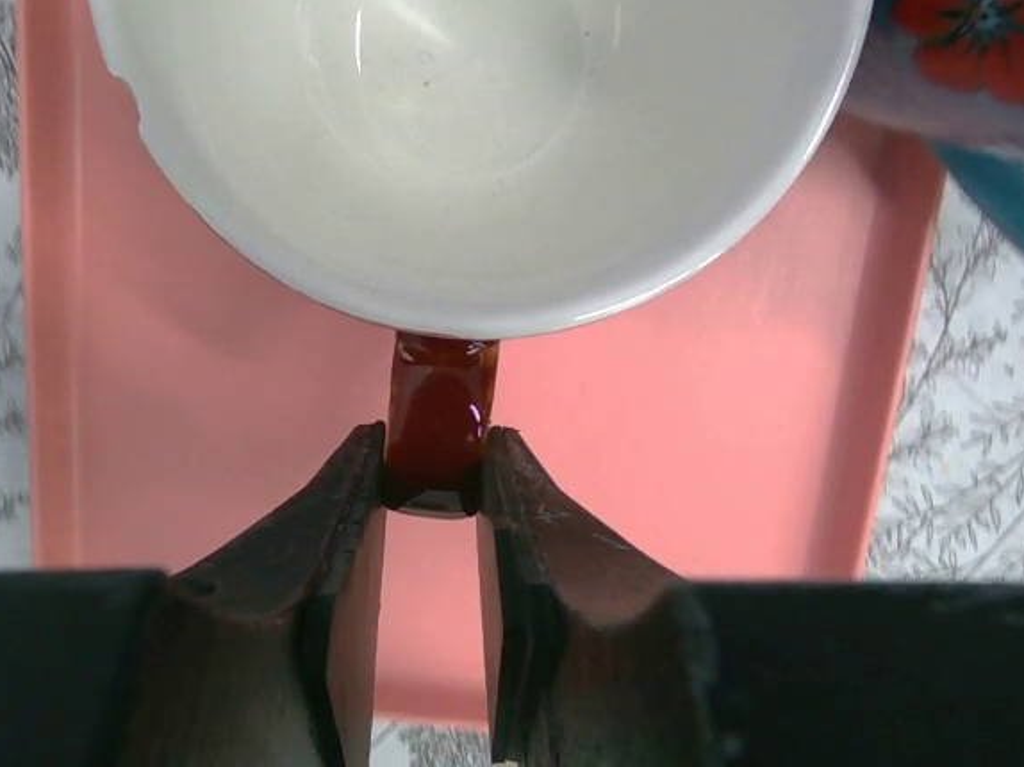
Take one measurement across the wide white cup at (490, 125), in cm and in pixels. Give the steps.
Physical size ~ 9.4 cm
Edge pixels: (140, 125), (828, 125)
Size in the image = 828 - 140 = 688 px
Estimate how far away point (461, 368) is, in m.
0.124
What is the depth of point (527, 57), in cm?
14.1
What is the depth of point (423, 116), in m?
0.142
